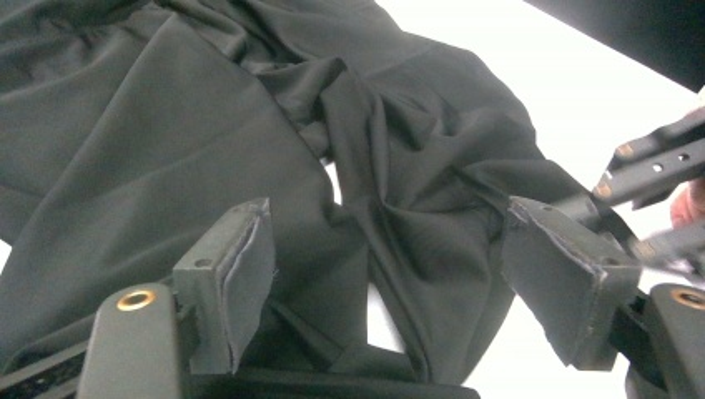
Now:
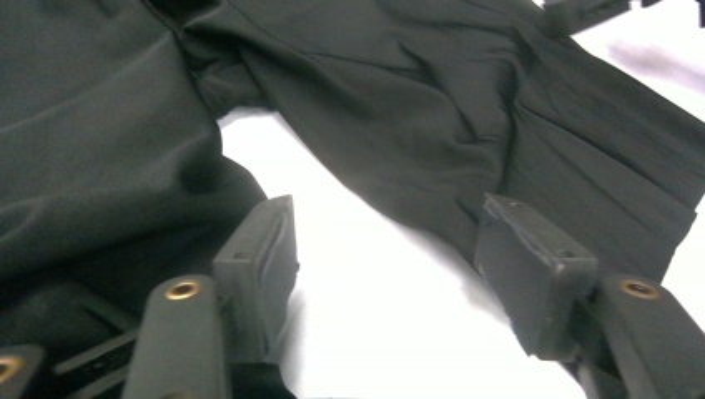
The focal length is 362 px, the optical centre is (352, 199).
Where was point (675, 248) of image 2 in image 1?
hidden
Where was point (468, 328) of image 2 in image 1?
[512, 350]
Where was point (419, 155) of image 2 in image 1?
[469, 208]
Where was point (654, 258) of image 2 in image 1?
hidden
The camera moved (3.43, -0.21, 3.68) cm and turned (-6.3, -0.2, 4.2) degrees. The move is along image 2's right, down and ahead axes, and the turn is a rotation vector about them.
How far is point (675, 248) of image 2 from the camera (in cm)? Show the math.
Match in image 1: hidden, so can't triangulate
Depth: about 15.5 cm
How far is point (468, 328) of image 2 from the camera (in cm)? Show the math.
Match in image 1: (512, 350)
Lens distortion: small
With the camera's turn undone = (512, 350) rotated by (6.3, 0.2, -4.2) degrees = (516, 294)
Disparity in x = 516 - 468 = 48 px
Pixels from centre = 516 - 352 = 164 px
Depth = (focal length * move right - pixels from centre * move ahead) / disparity = (362 * 3.43 - 164 * 3.68) / 48 = (1241.66 - 603.52) / 48 = 638.14 / 48 = 13.3 cm
